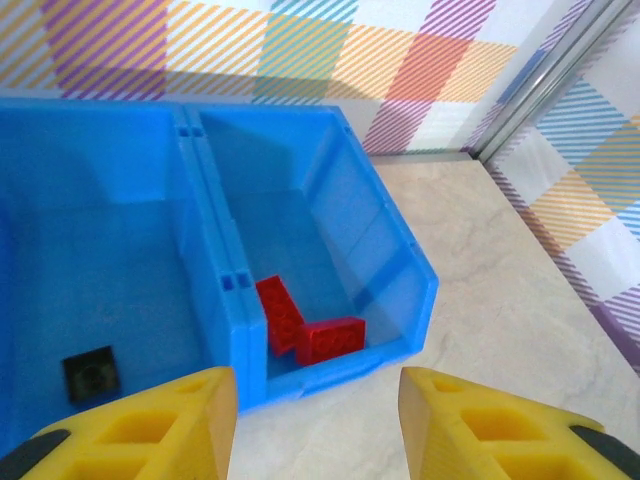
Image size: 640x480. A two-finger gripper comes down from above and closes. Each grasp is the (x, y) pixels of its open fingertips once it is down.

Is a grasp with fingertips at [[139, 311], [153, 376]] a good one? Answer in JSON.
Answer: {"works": false, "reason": "misses"}

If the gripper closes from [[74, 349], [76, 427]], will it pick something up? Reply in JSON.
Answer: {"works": true}

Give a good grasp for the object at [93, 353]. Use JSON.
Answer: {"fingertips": [[50, 395], [134, 368]]}

